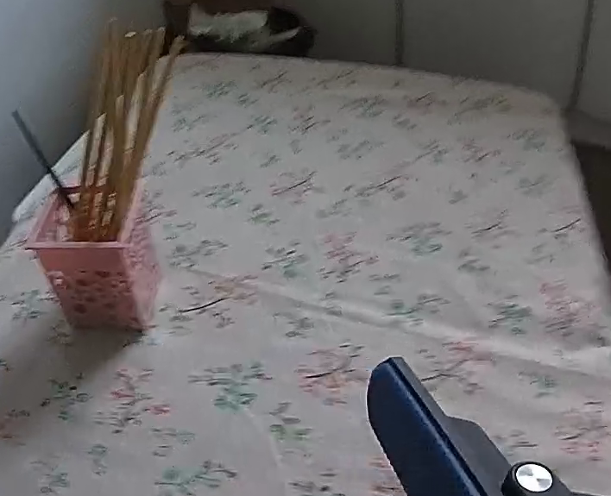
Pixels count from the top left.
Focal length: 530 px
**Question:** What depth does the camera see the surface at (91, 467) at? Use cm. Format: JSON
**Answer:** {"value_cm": 32.7}

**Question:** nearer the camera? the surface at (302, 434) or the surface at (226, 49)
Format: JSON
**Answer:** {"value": "surface at (302, 434)"}

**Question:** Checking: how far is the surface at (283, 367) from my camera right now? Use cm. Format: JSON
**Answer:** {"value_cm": 39.4}

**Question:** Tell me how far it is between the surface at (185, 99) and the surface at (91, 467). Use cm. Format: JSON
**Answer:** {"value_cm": 48.3}

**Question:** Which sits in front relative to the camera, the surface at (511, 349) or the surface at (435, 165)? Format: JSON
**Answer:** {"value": "surface at (511, 349)"}

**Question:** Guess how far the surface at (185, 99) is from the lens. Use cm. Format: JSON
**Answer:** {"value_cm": 66.1}

